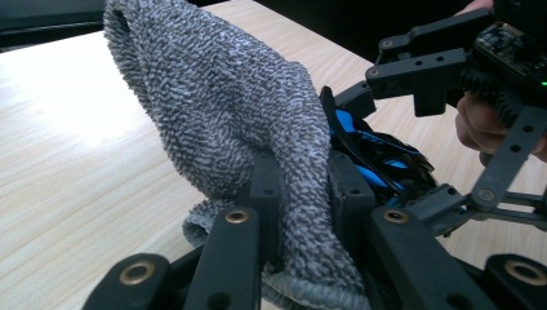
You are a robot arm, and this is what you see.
**Question:** Depth of the grey cloth at pixel (225,116) from the viewer?
A) 11.0 centimeters
B) 7.5 centimeters
**Answer:** A

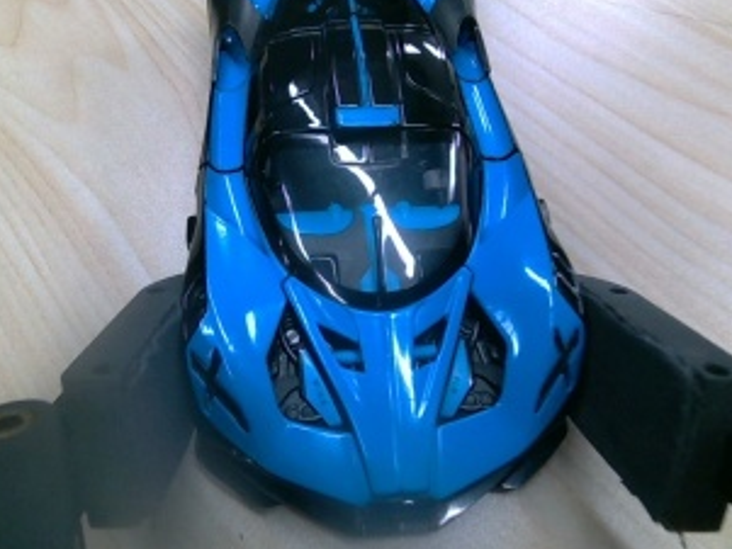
**Question:** Depth of the spot at (711,91) from the viewer?
A) 15.2 centimeters
B) 7.3 centimeters
C) 31.9 centimeters
**Answer:** A

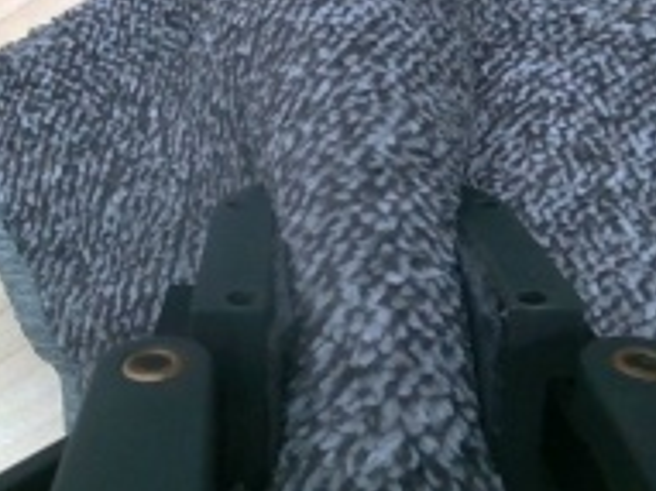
**Question:** Depth of the cloth at pixel (331,46) from the viewer?
A) 8.8 centimeters
B) 12.5 centimeters
**Answer:** A

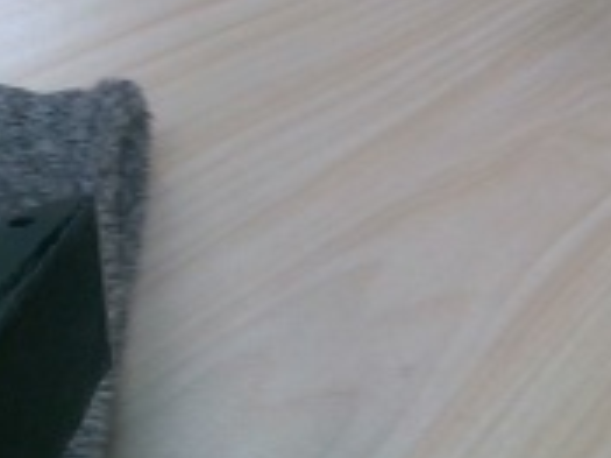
**Question:** Depth of the spot at (71,50) from the viewer?
A) 23.5 centimeters
B) 47.6 centimeters
C) 67.7 centimeters
D) 33.5 centimeters
**Answer:** A

